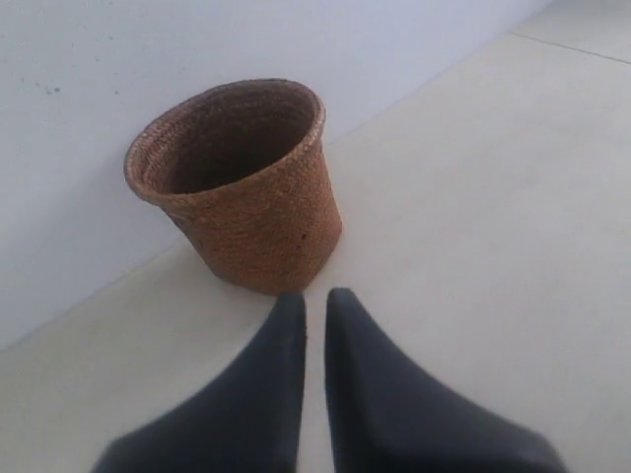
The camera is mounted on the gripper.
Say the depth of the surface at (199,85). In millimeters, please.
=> approx. 721 mm
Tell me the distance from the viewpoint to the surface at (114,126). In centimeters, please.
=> approx. 68 cm
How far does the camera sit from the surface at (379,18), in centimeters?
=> approx. 85 cm
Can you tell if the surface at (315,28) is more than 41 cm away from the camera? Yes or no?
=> yes
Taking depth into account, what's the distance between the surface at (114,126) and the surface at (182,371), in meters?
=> approx. 0.35 m
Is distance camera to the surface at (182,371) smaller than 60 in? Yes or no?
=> yes
